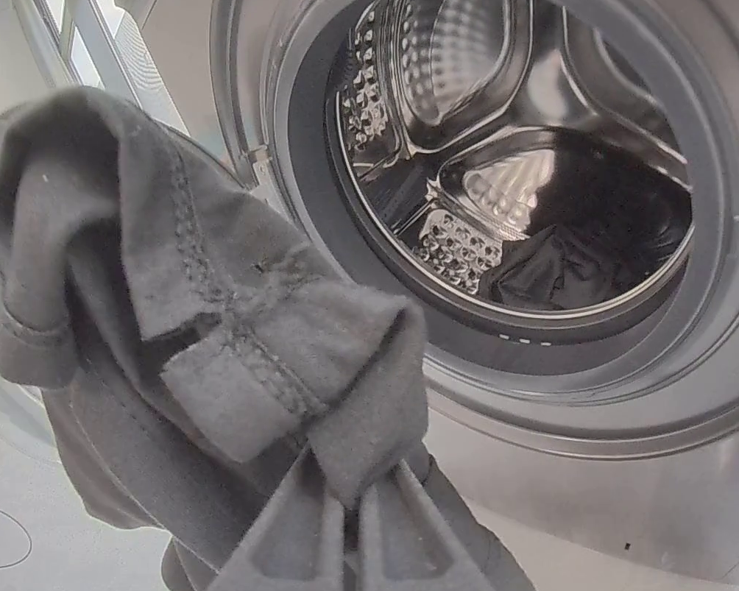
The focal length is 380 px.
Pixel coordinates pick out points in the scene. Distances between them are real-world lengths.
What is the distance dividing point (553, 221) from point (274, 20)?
436 mm

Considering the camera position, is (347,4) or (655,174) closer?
(347,4)

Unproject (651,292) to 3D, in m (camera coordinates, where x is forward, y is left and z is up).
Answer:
(0.238, -0.198, -0.005)

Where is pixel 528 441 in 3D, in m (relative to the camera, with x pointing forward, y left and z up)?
(0.323, -0.139, -0.132)

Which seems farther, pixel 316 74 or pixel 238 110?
pixel 238 110

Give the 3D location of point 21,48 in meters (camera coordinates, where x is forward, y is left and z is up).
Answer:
(2.165, 3.177, 2.121)

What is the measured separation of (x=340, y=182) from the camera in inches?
14.04

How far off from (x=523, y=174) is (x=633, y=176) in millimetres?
145

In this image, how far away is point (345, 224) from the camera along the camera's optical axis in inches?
14.19

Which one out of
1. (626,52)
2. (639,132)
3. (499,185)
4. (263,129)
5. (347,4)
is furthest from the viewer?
(499,185)

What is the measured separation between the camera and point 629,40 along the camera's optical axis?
107mm

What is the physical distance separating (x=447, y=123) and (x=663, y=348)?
16.72 inches

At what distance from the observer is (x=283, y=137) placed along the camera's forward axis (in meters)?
0.275

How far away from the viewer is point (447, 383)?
355 millimetres

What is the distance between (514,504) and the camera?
427 millimetres

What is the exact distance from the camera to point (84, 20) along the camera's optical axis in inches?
64.16

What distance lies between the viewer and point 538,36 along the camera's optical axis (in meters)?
0.335

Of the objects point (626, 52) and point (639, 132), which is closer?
point (626, 52)

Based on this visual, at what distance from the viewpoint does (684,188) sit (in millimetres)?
358

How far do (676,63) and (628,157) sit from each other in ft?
1.095

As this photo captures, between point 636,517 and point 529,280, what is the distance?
0.274 meters

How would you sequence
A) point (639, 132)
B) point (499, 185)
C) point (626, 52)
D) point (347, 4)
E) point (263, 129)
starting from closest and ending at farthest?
point (626, 52)
point (347, 4)
point (263, 129)
point (639, 132)
point (499, 185)

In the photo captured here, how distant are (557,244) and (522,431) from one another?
236 millimetres
